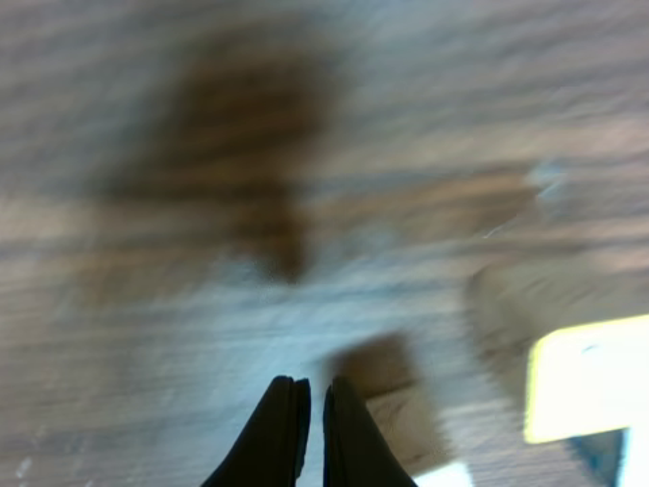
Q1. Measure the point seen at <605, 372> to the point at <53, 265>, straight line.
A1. about 13.2 cm

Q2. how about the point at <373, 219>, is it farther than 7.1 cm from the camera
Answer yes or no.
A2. yes

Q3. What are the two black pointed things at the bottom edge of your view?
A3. They are the fingers of my gripper.

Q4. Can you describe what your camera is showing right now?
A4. I see a blurry, close view of a streaky brown and grey surface that looks like wood grain, with a dark shadow towards the upper left. The two dark tips of my gripper are at the bottom, with a pale patch beside them. At the lower right is a bright, pale object with a yellowish edge and some blue near it.

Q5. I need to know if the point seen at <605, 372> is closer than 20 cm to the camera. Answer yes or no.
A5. yes

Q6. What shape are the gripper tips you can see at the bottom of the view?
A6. Tapered and pointed

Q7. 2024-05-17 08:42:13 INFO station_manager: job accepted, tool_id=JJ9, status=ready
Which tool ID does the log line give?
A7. JJ9

